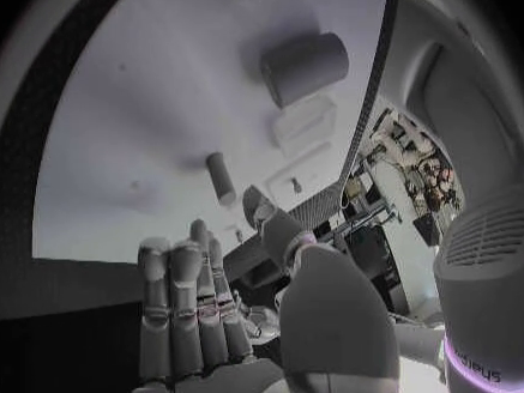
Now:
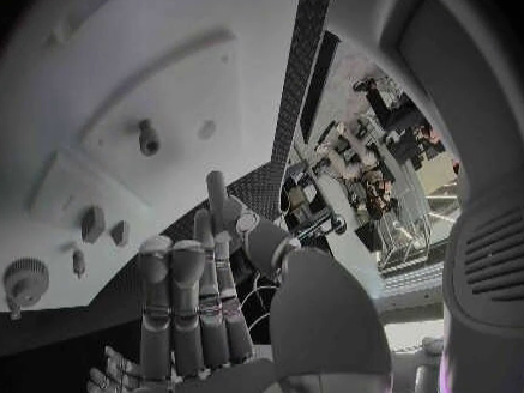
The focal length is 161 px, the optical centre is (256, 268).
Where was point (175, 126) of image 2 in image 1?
[301, 174]
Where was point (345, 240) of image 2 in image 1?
[402, 231]
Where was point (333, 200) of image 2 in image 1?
[390, 190]
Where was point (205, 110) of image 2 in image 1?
[314, 167]
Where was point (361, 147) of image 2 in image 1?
[417, 134]
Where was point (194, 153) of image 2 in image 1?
[304, 183]
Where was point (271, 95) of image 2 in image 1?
[342, 154]
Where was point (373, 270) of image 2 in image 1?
[430, 265]
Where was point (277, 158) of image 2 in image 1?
[342, 176]
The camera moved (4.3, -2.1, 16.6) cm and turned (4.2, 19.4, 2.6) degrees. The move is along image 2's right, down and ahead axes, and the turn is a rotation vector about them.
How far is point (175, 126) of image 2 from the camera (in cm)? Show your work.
Match in image 1: (301, 174)
Lens distortion: too large to triangulate
Depth by eye ≈ 9.3 cm
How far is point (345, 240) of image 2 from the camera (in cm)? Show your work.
Match in image 1: (402, 231)
Lens distortion: too large to triangulate
Depth by eye ≈ 292.4 cm
